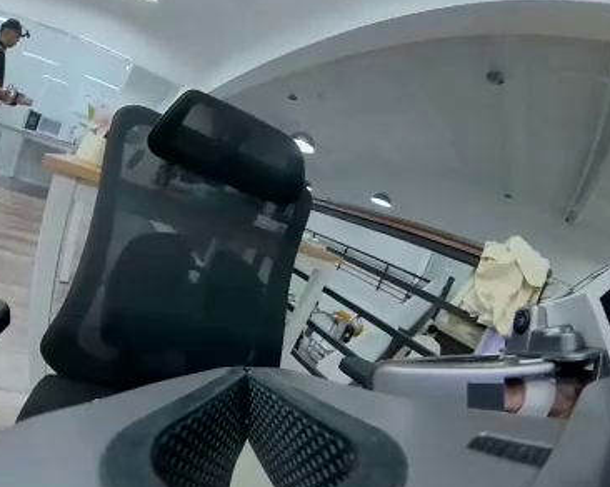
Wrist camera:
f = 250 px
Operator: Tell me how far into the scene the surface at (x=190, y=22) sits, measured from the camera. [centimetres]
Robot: About 298 cm
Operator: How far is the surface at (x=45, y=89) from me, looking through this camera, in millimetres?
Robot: About 2054 mm
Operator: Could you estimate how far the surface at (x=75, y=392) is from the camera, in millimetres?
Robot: About 261 mm
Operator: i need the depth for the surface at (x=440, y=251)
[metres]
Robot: About 0.88 m
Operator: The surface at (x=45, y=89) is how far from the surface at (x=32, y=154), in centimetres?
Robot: About 101 cm
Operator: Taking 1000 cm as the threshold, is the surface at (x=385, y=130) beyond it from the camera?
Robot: No
